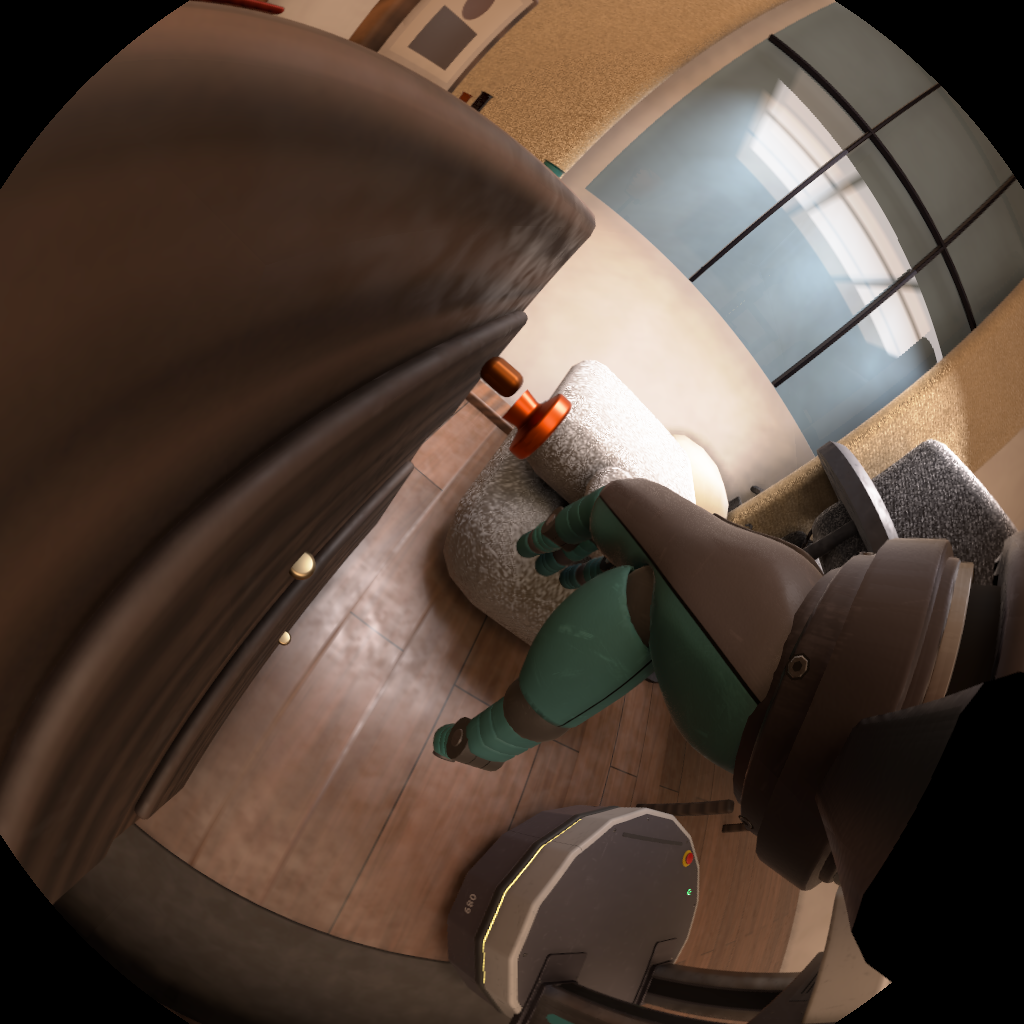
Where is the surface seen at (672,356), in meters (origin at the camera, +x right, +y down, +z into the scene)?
(0.559, -0.541, 1.107)

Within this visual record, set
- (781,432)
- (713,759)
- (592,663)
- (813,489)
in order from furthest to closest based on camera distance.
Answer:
1. (781,432)
2. (813,489)
3. (592,663)
4. (713,759)

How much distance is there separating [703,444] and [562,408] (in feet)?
4.04

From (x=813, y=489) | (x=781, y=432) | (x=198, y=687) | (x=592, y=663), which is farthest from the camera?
(x=781, y=432)

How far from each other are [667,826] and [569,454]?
868mm

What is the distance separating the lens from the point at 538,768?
74.5 cm

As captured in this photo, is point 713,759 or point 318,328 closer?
point 713,759

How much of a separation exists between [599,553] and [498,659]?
46.9 cm

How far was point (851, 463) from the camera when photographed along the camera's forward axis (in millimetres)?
621

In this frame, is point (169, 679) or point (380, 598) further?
point (380, 598)

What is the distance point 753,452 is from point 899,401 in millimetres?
638

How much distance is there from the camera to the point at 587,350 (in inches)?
47.36

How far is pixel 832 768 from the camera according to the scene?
0.072 feet

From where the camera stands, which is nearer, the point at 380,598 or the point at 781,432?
the point at 380,598

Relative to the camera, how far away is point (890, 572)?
30 millimetres

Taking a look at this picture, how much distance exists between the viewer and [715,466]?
1267 mm

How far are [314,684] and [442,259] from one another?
28.24 inches

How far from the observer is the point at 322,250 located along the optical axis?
65 mm

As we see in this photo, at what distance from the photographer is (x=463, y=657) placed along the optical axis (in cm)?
80.1

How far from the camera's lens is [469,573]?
0.73m

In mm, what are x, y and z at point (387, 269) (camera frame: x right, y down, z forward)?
(-41, -81, 98)

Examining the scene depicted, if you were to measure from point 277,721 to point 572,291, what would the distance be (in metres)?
1.43

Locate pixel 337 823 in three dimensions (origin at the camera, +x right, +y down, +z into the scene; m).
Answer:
(-0.323, 0.576, 0.444)
